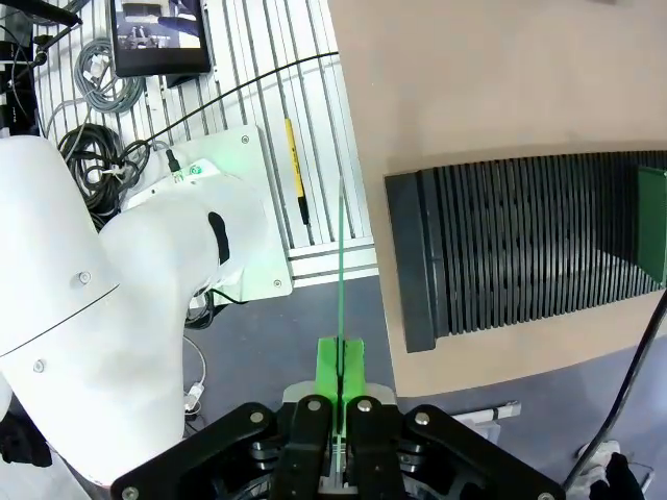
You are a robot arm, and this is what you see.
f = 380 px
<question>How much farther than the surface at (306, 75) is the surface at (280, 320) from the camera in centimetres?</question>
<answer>around 93.7cm</answer>
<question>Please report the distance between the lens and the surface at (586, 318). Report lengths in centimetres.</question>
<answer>around 39.0cm</answer>
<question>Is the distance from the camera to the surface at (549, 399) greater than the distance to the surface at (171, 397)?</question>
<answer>yes</answer>
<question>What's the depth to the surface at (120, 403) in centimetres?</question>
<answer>around 19.4cm</answer>
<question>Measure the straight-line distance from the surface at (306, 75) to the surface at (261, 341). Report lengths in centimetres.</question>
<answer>around 115.3cm</answer>
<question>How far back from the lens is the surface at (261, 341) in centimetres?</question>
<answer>around 143.3cm</answer>
